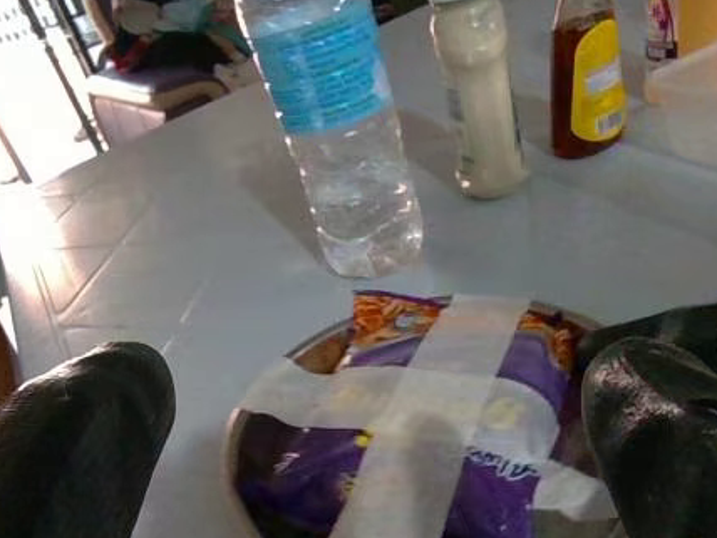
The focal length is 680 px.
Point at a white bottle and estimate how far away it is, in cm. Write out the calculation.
Pixel: (469, 34)
Endpoints: (444, 79), (507, 68)
Apparent size = sqrt((507 - 444)**2 + (79 - 68)**2) = 64 px
Actual size ~ 3.6 cm
Depth = focal length * actual size / apparent size = 680 * 3.6 / 64 = 38.2 cm
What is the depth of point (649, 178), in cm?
41.0
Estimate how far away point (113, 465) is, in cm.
7.8
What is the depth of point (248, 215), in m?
0.523
